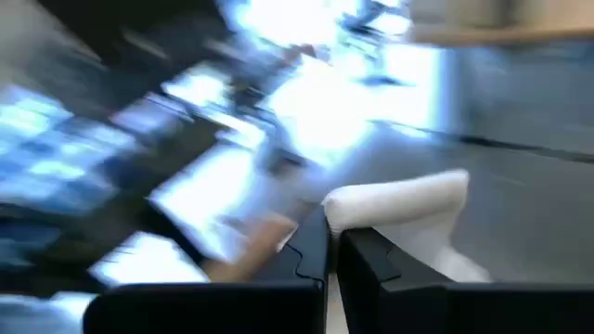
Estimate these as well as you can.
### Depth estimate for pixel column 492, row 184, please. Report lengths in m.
1.664m

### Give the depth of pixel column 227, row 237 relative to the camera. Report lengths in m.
0.932m

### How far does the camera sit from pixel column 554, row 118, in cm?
188.1cm

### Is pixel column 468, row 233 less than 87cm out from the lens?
No

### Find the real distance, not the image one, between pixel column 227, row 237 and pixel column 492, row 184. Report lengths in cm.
149.4cm

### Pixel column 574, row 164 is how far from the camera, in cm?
156.5cm

